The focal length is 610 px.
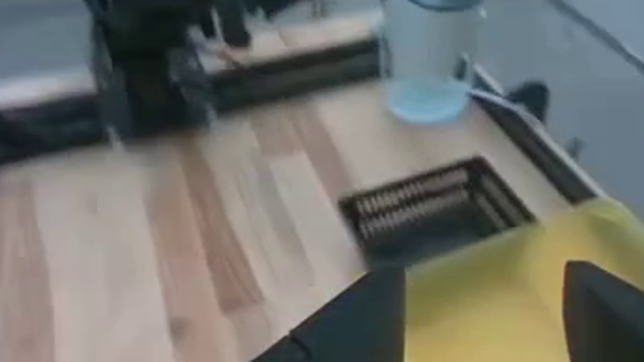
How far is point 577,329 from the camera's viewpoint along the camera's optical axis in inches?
3.66

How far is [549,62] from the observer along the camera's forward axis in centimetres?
244.7

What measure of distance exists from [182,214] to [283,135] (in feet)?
0.50

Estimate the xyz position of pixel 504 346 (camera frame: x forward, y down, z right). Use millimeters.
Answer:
(492, 138, 152)

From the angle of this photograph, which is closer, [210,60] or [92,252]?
[92,252]

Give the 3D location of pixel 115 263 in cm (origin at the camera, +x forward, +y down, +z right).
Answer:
(60.8, 7.7, -18.8)

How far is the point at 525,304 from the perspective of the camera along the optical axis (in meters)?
0.52

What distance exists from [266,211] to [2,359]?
0.819 feet

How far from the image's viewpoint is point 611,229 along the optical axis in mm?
515

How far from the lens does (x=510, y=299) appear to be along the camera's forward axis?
526 mm

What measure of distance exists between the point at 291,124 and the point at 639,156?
64.79 inches

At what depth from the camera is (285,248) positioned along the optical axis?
601mm

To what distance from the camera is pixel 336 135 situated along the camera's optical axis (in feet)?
2.38

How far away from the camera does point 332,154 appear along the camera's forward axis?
69.9cm

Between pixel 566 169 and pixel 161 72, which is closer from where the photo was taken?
pixel 566 169

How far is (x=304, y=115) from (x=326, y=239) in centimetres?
20.6

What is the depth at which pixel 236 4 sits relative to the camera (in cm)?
52.9

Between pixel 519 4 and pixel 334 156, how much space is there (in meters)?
2.47

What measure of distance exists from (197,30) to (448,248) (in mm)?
362

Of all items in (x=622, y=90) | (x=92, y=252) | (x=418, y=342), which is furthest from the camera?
(x=622, y=90)

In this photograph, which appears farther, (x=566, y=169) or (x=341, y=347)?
(x=566, y=169)

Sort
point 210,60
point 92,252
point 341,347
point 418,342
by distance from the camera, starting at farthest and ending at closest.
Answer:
point 210,60 → point 92,252 → point 418,342 → point 341,347

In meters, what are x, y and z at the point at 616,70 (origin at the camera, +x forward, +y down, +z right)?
(2.350, -0.458, 1.213)
